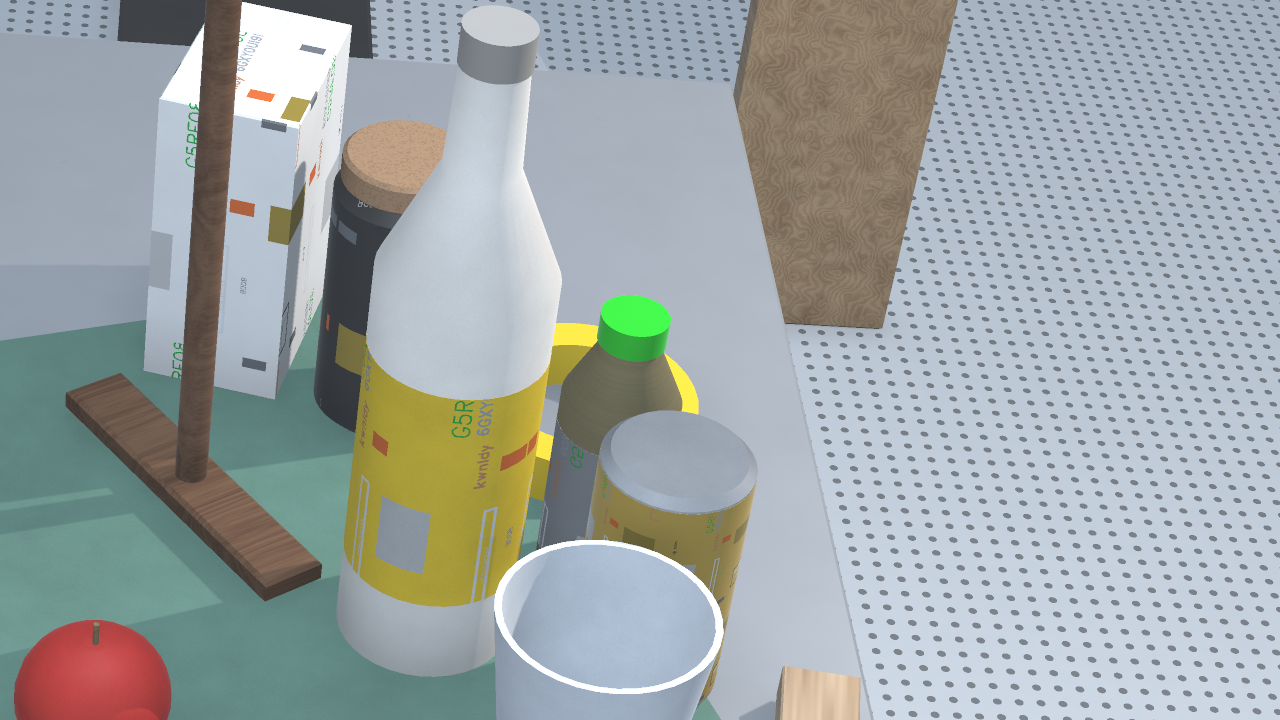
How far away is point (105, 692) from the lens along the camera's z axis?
1.218 metres

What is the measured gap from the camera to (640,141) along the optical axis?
169.7 cm

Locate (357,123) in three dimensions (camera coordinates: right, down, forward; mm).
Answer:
(-152, -128, 1671)

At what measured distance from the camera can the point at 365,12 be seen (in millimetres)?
2906

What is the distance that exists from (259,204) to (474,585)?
0.219m

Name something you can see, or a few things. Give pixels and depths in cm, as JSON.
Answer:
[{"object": "box", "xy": [261, 197], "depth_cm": 139.9}]

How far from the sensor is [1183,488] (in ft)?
9.685

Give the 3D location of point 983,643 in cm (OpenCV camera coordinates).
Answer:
(30.3, 25.0, 272.8)

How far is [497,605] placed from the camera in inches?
47.54

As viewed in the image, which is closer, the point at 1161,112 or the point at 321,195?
the point at 321,195

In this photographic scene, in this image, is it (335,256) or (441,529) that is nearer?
(441,529)

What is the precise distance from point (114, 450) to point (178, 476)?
1.62 inches

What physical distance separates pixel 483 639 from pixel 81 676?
0.187 m

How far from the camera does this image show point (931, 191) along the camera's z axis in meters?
3.314

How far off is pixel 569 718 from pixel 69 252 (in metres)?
0.474

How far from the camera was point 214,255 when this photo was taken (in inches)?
51.83

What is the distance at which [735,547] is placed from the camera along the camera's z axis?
128.1 centimetres
